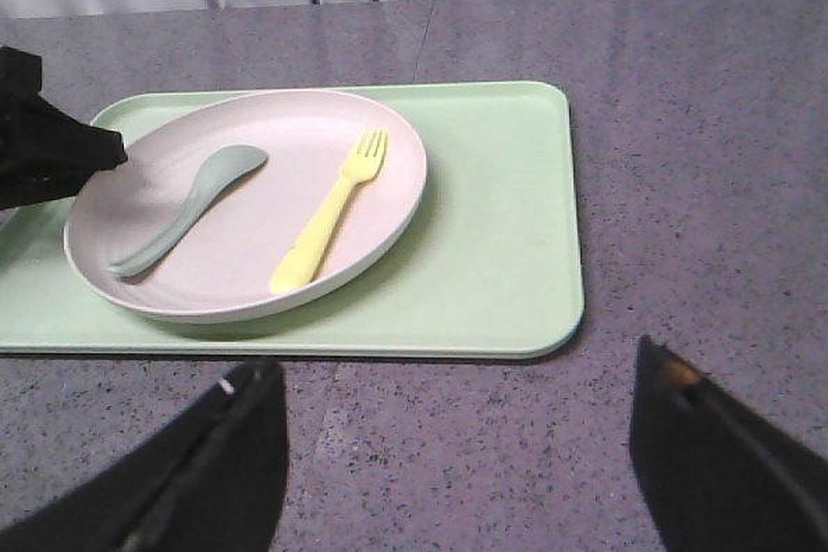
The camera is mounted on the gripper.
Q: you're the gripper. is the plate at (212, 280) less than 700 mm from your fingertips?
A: yes
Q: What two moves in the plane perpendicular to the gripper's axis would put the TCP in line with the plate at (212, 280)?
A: left by 142 mm, down by 108 mm
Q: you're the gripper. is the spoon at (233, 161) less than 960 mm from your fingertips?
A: yes
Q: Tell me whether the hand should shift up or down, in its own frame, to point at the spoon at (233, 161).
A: down
